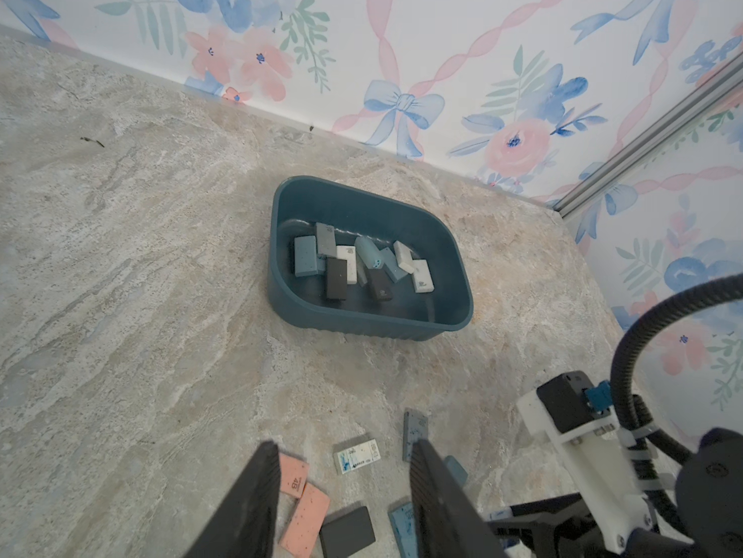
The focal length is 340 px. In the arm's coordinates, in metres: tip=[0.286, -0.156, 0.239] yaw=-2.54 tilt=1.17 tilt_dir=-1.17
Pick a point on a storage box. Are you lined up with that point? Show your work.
Storage box: pixel (341, 319)
Where the gripper would land, going straight down: (224, 506)
Error right in the picture ≈ 0.071 m
Error up in the picture ≈ 0.139 m
Picture right, in the arm's axes = (cos(yaw), sin(yaw)) = (cos(-2.54), sin(-2.54)) = (-0.824, -0.566)
Picture up, in the arm's axes = (-sin(yaw), cos(yaw)) = (0.566, -0.824)
Move = error right × picture right + error up × picture up = 0.071 × (-0.824, -0.566) + 0.139 × (0.566, -0.824) = (0.020, -0.155) m
Goal = tip + move = (0.286, -0.156) + (0.020, -0.155) = (0.306, -0.311) m
Distance to move = √(0.020² + (-0.155)²) = 0.156 m
Lined up (within 0.02 m)? 0.156 ≥ 0.02, so no
